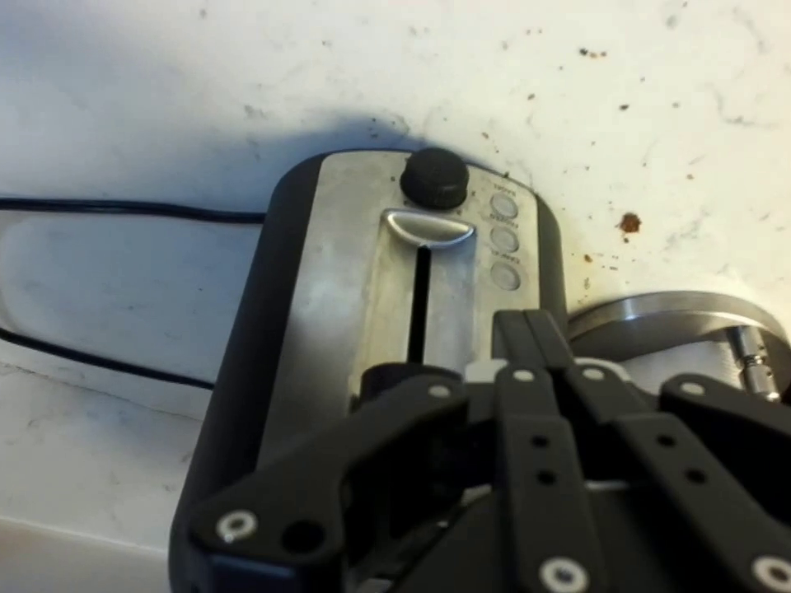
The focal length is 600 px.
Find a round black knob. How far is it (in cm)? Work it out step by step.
Location: (434, 179)
Opposite edges: (402, 174), (467, 184)
Size in the image = √((467 − 402)² + (184 − 174)²) = 66 px
Actual size ≈ 2.6 cm
Depth = focal length × actual size / size in the image = 600 × 2.6 / 66 = 23.6 cm
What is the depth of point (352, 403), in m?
0.186
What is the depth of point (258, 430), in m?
0.183
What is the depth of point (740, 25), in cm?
23.3
